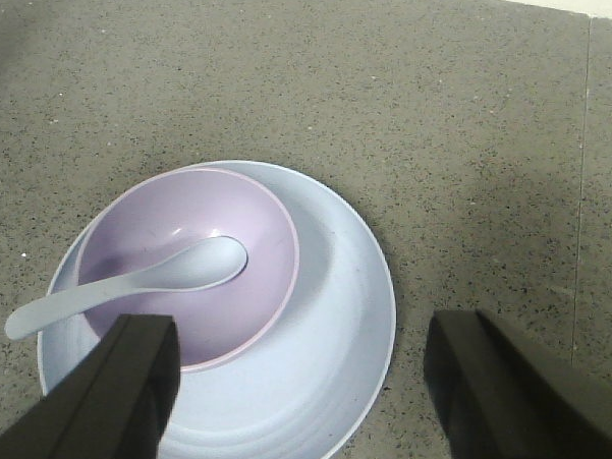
The distance between the camera and the point at (186, 348) comes out to thirty-two centimetres.
The direct distance between the point at (186, 348) and the point at (332, 270) works out to eleven centimetres.
The distance between the lens and the point at (443, 280) is thirty-six centimetres.
Between the point at (393, 261) and the point at (313, 421), the distance is thirteen centimetres.
The point at (332, 270) sits thirty-five centimetres from the camera.
Along the camera's viewing axis, the point at (22, 427) is seven centimetres out.
The point at (514, 349) sits nine centimetres from the camera.
